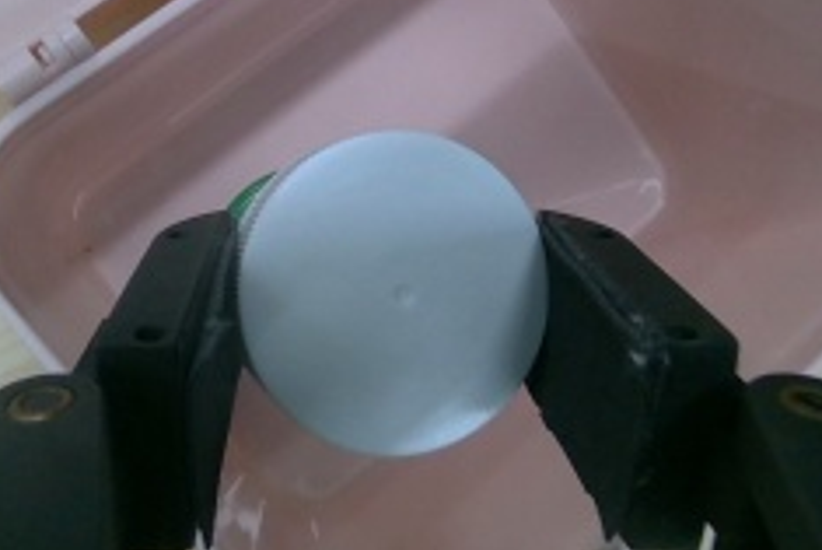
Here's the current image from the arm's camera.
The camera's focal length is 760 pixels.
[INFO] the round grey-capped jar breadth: 3.8 centimetres
